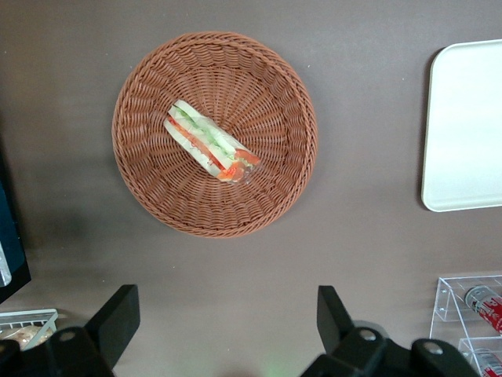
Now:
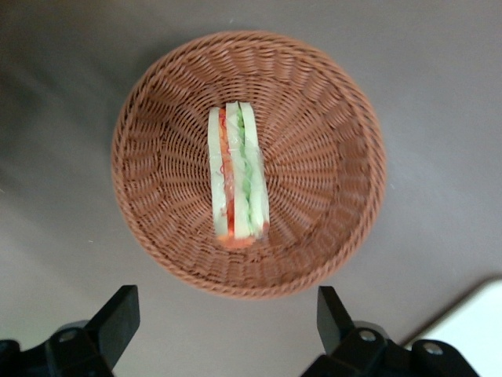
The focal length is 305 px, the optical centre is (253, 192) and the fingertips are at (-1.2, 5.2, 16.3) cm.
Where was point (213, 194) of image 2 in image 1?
[198, 160]
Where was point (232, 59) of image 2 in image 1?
[148, 84]
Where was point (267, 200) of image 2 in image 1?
[232, 138]
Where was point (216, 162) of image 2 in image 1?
[186, 144]
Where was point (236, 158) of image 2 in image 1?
[194, 132]
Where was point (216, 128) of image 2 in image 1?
[173, 129]
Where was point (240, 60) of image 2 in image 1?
[153, 81]
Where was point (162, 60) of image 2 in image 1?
[114, 119]
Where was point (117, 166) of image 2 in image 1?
[143, 201]
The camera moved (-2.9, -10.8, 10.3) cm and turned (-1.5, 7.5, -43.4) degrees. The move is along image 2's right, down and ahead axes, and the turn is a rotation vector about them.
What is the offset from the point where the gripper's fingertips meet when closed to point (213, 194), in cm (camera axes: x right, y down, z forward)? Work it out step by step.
Match in image 1: (198, 160)
Lens distortion: small
With the camera's turn undone = (198, 160) rotated by (1.5, -7.5, 43.4) degrees = (201, 107)
Disparity in y = 107 - 194 = -87 px
Pixels from centre = 107 - 192 = -85 px
Depth = (focal length * move down - pixels from centre * move ahead) / disparity = (305 * (-10.8) - (-85) * 10.3) / (-87) = (-3294 - (-875.5)) / (-87) = -2418.5 / (-87) = 27.8 cm
Right of the camera = (x - centre x) * depth / focal length = (213 - 253) * 27.8 / 305 = -3.6 cm
Down from the camera = (y - centre y) * depth / focal length = (194 - 192) * 27.8 / 305 = 0.2 cm
Offset = (right, down, depth) - fingertips = (-3.6, 0.2, 27.8) - (-1.2, 5.2, 16.3) = (-2.4, -5.0, 11.5) cm
Would closing now pinch that exact spot? no
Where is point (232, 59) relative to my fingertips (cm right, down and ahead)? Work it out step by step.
Match in image 1: (148, 84)
Lens distortion: small
With the camera's turn undone = (148, 84) rotated by (1.5, -7.5, 43.4) degrees = (217, 12)
Disparity in y = 12 - 59 = -47 px
Pixels from centre = 12 - 192 = -180 px
Depth = (focal length * move down - pixels from centre * move ahead) / disparity = (305 * (-10.8) - (-180) * 10.3) / (-47) = (-3294 - (-1854)) / (-47) = -1440 / (-47) = 30.6 cm
Right of the camera = (x - centre x) * depth / focal length = (232 - 253) * 30.6 / 305 = -2.1 cm
Down from the camera = (y - centre y) * depth / focal length = (59 - 192) * 30.6 / 305 = -13.3 cm
Offset = (right, down, depth) - fingertips = (-2.1, -13.3, 30.6) - (-1.2, 5.2, 16.3) = (-0.9, -18.5, 14.3) cm
Would closing now pinch that exact spot? no
